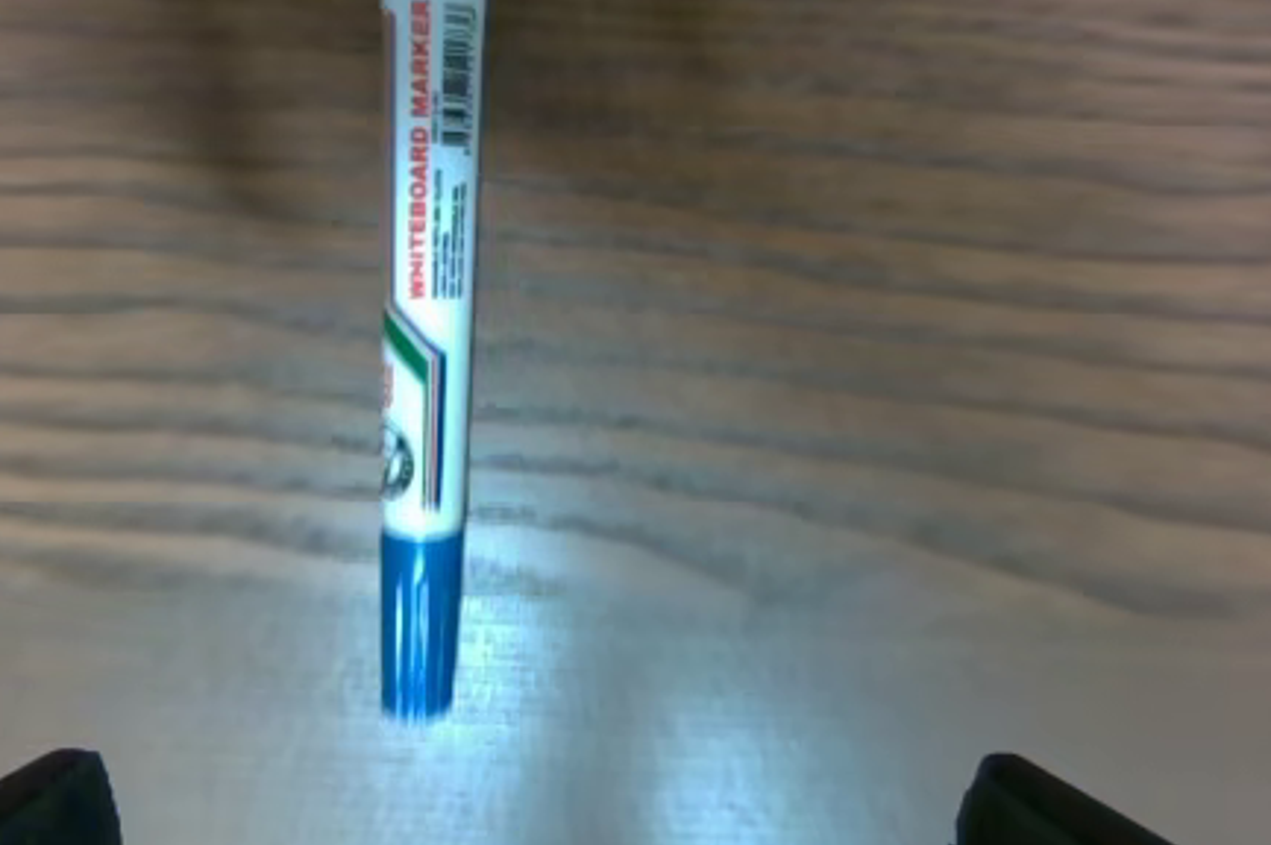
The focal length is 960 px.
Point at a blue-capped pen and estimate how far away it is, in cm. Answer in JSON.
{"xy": [418, 1], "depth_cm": 14.0}
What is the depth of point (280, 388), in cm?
17.5
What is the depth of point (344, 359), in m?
0.17
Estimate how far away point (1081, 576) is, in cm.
18.8
